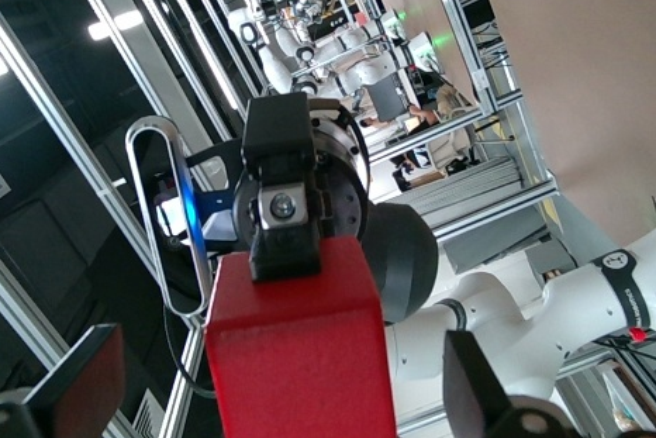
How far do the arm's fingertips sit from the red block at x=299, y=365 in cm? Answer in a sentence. Measured from the fingertips, the red block at x=299, y=365 is 0.8cm away.
